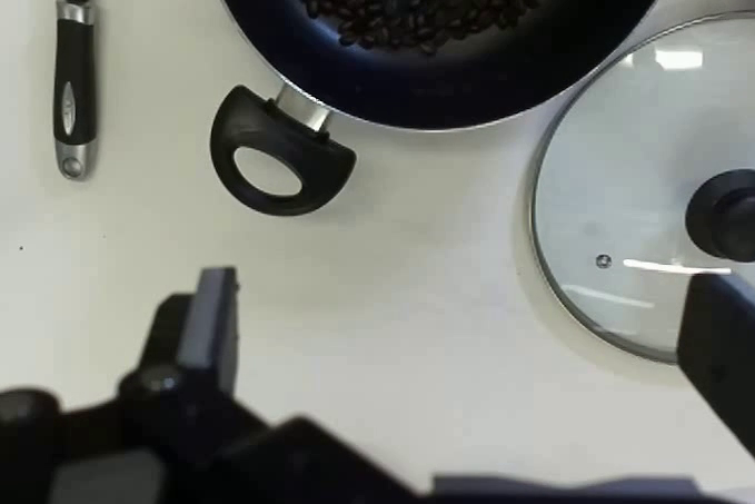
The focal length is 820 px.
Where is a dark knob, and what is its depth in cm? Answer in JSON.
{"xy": [739, 208], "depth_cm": 50.3}
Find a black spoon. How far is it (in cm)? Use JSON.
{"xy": [77, 25], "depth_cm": 54.4}
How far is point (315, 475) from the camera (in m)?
0.090
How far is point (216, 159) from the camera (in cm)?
47.7
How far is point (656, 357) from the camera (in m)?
0.596
